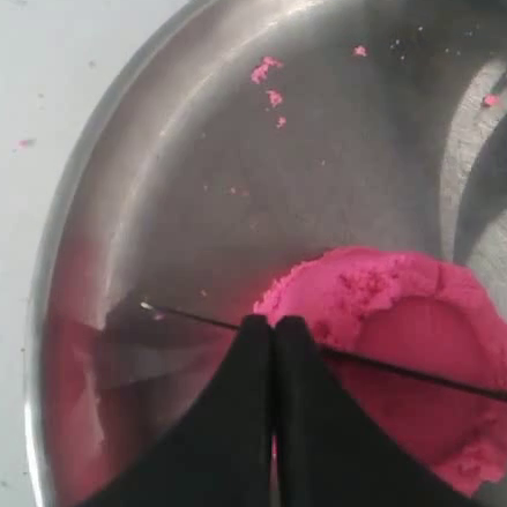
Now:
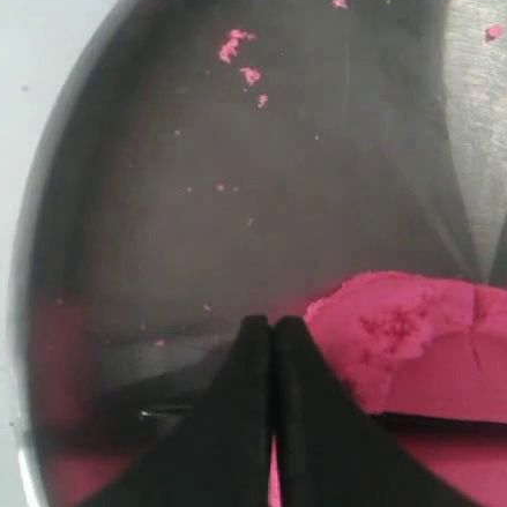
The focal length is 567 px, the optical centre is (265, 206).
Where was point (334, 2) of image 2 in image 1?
[355, 50]
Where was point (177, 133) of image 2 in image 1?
[203, 135]
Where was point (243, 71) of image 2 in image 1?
[268, 93]
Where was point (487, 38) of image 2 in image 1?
[483, 105]
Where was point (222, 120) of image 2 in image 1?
[243, 131]
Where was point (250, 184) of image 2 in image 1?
[258, 189]
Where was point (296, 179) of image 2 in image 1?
[298, 193]
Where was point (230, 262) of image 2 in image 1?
[229, 253]
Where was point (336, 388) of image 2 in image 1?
on the gripper
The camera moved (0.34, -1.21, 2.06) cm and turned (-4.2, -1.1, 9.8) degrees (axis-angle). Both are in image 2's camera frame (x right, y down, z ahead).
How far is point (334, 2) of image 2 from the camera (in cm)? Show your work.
In image 1: (355, 50)
Lens distortion: small
Without the rotation = (355, 50) rotated by (4.2, 1.1, -9.8) degrees = (336, -11)
Shift in y = -11 − 2 = -13 px
Pixels from centre = -11 − 206 = -217 px
Depth = (focal length × move down − pixels from centre × move ahead) / shift = (567 × (-1.21) − (-217) × 2.06) / (-13) = (-686.07 − (-447.02)) / (-13) = -239.05 / (-13) = 18.4 cm
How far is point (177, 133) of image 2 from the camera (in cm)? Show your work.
In image 1: (203, 135)
Lens distortion: small
Without the rotation = (203, 135) rotated by (4.2, 1.1, -9.8) degrees = (198, 104)
Shift in y = 104 − 133 = -29 px
Pixels from centre = 104 − 206 = -102 px
Depth = (focal length × move down − pixels from centre × move ahead) / shift = (567 × (-1.21) − (-102) × 2.06) / (-29) = (-686.07 − (-210.12)) / (-29) = -475.95 / (-29) = 16.4 cm
